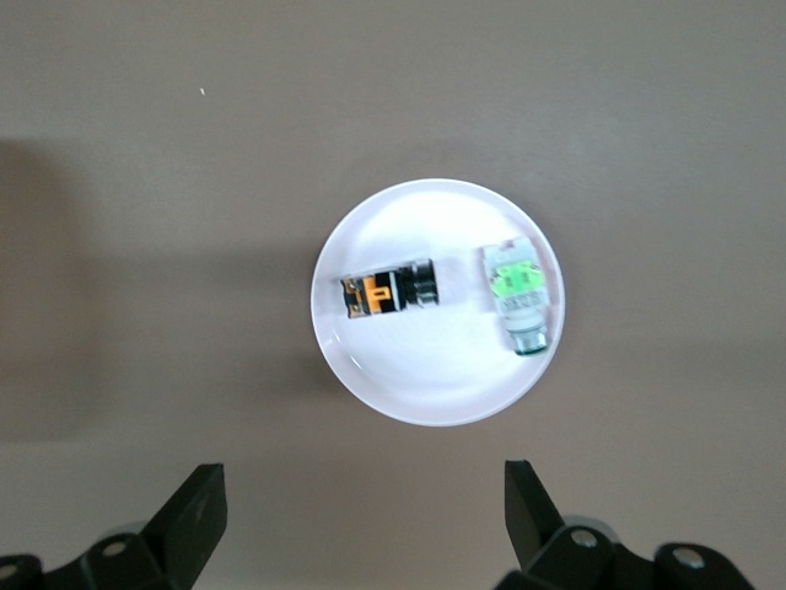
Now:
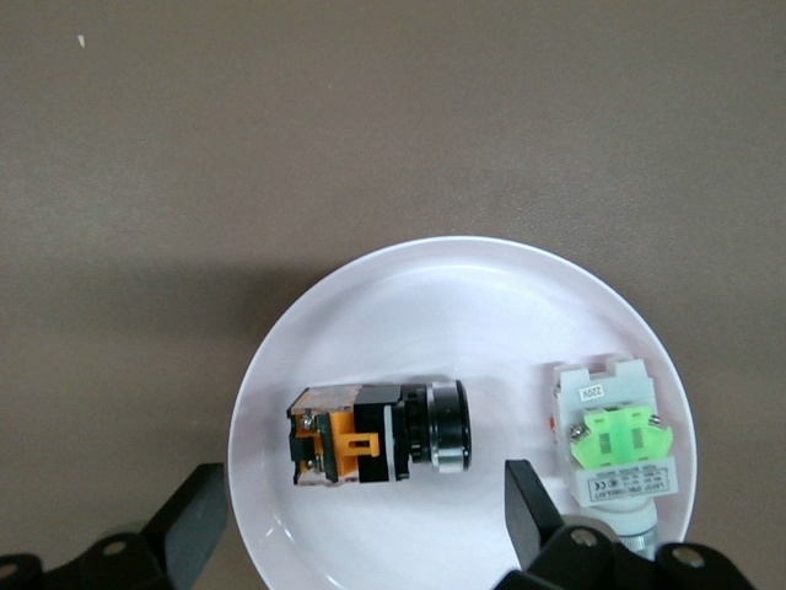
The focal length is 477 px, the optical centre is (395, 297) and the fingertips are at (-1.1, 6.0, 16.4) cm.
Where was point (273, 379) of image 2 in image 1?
[330, 271]
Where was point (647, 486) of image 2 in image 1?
[533, 303]
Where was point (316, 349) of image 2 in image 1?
[352, 252]
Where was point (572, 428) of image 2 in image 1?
[492, 277]
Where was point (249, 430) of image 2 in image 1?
[321, 299]
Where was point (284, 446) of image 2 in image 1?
[340, 302]
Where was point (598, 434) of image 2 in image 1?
[504, 277]
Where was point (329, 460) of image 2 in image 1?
[365, 303]
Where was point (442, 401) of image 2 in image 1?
[421, 269]
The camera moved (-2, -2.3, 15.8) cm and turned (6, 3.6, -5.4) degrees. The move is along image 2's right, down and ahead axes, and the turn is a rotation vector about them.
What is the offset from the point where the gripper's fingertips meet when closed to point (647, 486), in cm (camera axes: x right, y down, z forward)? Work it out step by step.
Match in image 1: (533, 303)
Lens distortion: small
Corrected for the turn = (533, 303) rotated by (-6, -3.6, 5.4) degrees = (499, 364)
Shift in x = 499 − 647 = -148 px
Pixels from centre = 499 − 395 = 104 px
Depth = (focal length × move right − pixels from centre × move ahead) / shift = (477 × (-2) − 104 × 15.8) / (-148) = (-954 − 1643.2) / (-148) = -2597.2 / (-148) = 17.5 cm
Right of the camera ≈ 9.4 cm
Down from the camera ≈ 7.0 cm
From the fingertips = (right, down, depth) − fingertips = (9.4, 7.0, 17.5) − (-1.1, 6.0, 16.4) = (10.5, 1.0, 1.1) cm
Would closing now pinch that exact spot? no
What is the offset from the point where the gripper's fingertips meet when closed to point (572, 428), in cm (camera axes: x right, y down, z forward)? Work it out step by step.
Match in image 1: (492, 277)
Lens distortion: small
Corrected for the turn = (492, 277) rotated by (-6, -3.6, 5.4) degrees = (460, 335)
Shift in x = 460 − 572 = -112 px
Pixels from centre = 460 − 395 = 65 px
Depth = (focal length × move right − pixels from centre × move ahead) / shift = (477 × (-2) − 65 × 15.8) / (-112) = (-954 − 1027) / (-112) = -1981 / (-112) = 17.7 cm
Right of the camera = (x − centre x) × depth / focal length = (572 − 395) × 17.7 / 477 = 6.6 cm
Down from the camera = (y − centre y) × depth / focal length = (428 − 297) × 17.7 / 477 = 4.9 cm
From the fingertips = (right, down, depth) − fingertips = (6.6, 4.9, 17.7) − (-1.1, 6.0, 16.4) = (7.7, -1.1, 1.3) cm
Would closing now pinch that exact spot? no
